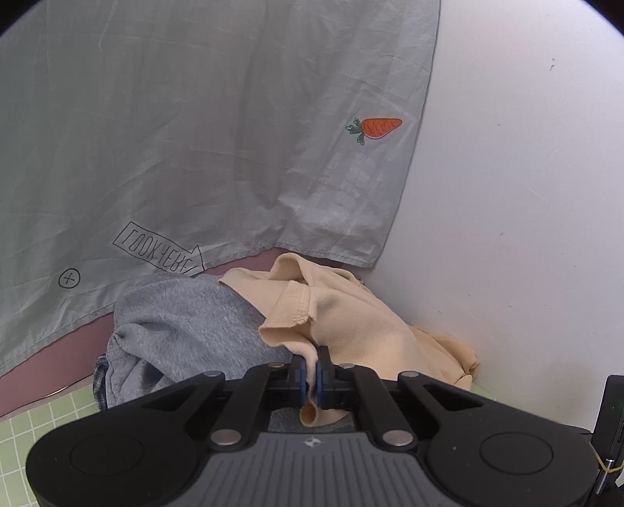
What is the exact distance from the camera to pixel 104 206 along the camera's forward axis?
231mm

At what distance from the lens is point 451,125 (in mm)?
289

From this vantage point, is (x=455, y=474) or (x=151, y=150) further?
(x=151, y=150)

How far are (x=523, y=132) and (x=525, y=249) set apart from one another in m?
0.136

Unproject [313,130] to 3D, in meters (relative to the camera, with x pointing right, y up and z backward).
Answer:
(0.003, 0.197, -0.335)

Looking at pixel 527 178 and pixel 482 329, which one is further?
pixel 482 329

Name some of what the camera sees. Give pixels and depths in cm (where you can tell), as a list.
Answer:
- beige garment [351,312]
- grey sweatshirt [183,320]: 16.8 cm

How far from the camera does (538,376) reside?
0.286m

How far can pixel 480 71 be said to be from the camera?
22.9 cm

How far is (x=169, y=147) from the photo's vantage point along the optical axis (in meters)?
0.243

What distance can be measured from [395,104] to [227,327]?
0.326 metres

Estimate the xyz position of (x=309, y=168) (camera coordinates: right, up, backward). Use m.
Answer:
(-0.002, 0.155, -0.368)

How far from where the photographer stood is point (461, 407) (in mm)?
74

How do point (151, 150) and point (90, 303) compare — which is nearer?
point (151, 150)

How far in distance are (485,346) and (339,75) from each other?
1.329ft

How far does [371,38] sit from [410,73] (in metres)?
0.065

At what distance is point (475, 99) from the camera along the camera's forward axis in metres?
0.251

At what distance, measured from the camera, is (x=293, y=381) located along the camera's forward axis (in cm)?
10.0
